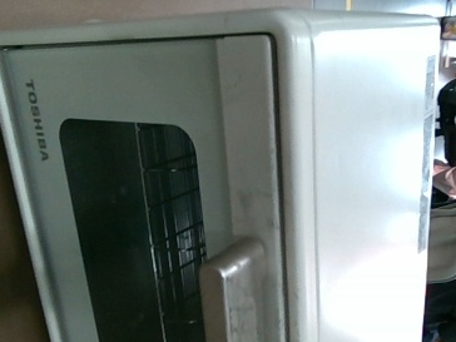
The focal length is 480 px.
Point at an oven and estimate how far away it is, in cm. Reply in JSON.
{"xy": [222, 169], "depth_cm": 19.0}
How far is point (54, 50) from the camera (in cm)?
22.7
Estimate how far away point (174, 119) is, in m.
0.197
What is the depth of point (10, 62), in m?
0.248
